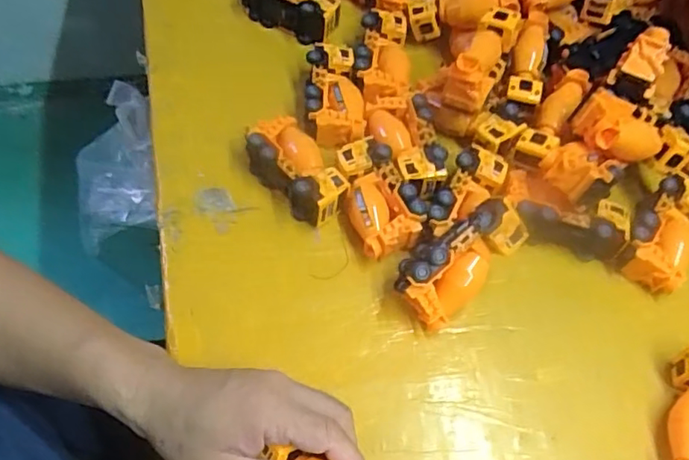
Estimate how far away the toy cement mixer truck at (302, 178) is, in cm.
50.2
